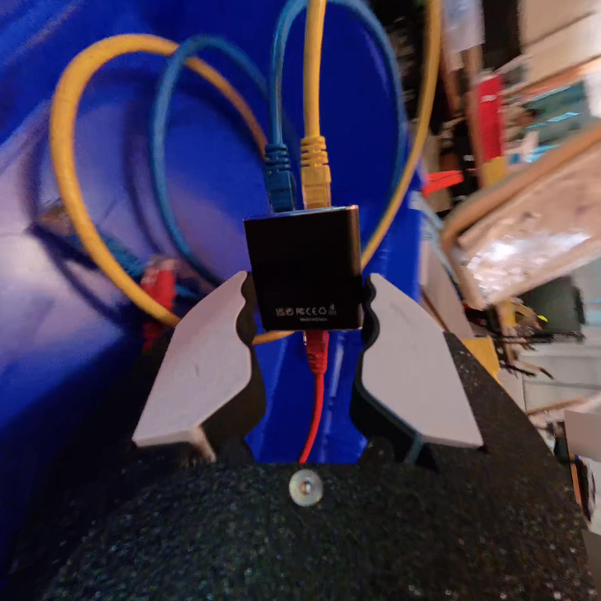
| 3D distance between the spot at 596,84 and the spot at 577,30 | 98 cm |
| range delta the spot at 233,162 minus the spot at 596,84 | -453 cm |
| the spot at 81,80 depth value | 10 cm |
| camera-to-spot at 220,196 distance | 19 cm |
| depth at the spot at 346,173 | 23 cm |
